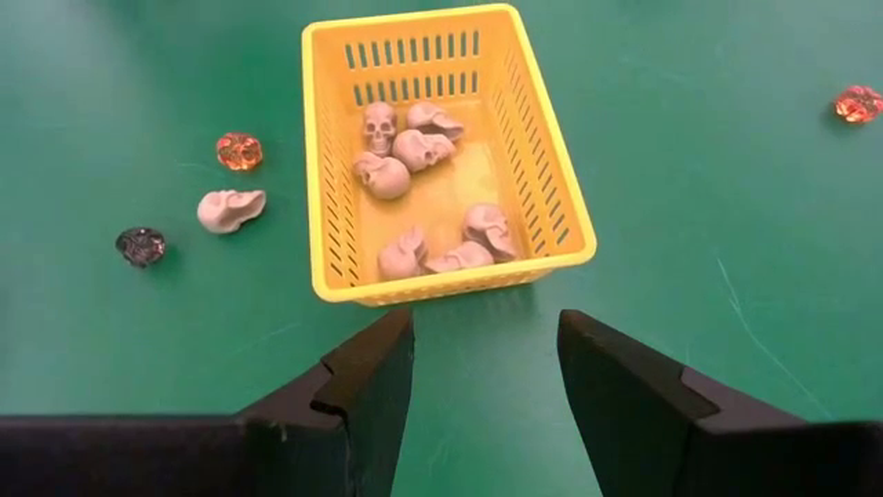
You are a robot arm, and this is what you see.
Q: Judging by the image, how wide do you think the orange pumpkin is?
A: About 24 millimetres.
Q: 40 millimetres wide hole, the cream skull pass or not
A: Yes.
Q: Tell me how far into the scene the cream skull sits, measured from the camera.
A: About 231 millimetres.
